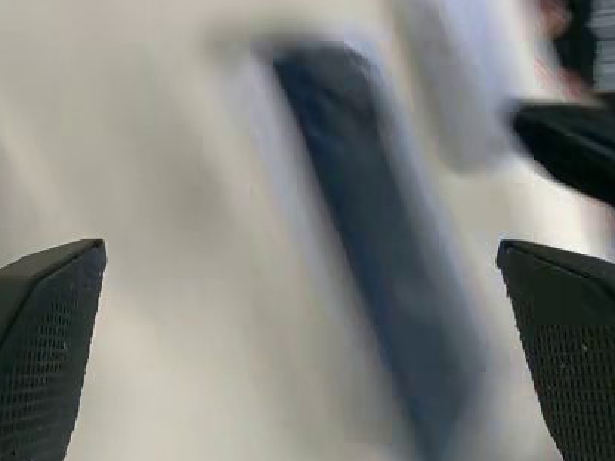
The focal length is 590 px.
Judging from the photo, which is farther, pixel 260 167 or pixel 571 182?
pixel 571 182

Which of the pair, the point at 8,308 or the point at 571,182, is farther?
the point at 571,182

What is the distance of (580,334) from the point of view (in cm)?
8.2

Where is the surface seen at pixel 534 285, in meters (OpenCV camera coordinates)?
(0.035, 0.009, 0.094)

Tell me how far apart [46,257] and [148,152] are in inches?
3.23

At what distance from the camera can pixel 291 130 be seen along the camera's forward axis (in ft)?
0.68

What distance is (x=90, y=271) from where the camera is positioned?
9.2 centimetres

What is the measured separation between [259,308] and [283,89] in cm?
8.0

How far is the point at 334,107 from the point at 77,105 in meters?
0.11

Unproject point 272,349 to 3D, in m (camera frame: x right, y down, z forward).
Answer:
(-0.011, 0.037, 0.182)

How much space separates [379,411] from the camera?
215mm

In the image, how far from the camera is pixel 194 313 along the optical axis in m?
0.16

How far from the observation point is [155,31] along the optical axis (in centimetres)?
17.3

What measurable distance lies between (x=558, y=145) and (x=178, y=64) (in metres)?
0.15

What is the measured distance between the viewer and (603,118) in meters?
0.24

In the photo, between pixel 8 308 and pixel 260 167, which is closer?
pixel 8 308

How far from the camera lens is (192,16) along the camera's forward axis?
18.7 centimetres

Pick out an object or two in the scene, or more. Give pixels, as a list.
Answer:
- phone (382,251)
